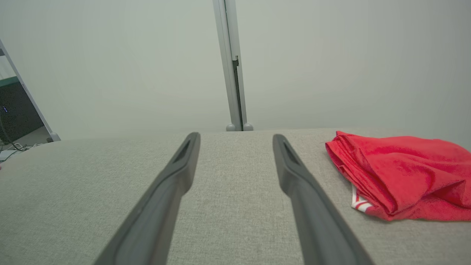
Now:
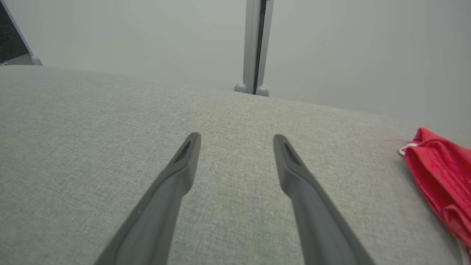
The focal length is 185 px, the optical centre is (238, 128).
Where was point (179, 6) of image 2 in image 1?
[175, 78]
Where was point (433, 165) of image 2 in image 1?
[336, 149]
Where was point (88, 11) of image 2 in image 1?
[103, 91]
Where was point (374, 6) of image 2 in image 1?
[309, 57]
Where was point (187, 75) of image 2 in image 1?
[187, 125]
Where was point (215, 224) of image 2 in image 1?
[228, 197]
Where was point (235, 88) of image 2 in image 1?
[226, 129]
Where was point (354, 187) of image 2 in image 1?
hidden
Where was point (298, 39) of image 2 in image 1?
[265, 86]
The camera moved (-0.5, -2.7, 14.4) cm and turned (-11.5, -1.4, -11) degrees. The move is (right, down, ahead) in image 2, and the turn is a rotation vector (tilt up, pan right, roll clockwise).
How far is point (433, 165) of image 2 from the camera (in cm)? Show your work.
Same point in image 1: (336, 149)
Lens distortion: too large to triangulate
Depth ≈ 14.8 cm
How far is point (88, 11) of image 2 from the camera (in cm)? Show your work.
Same point in image 1: (103, 91)
Lens distortion: too large to triangulate
Depth ≈ 58.1 cm
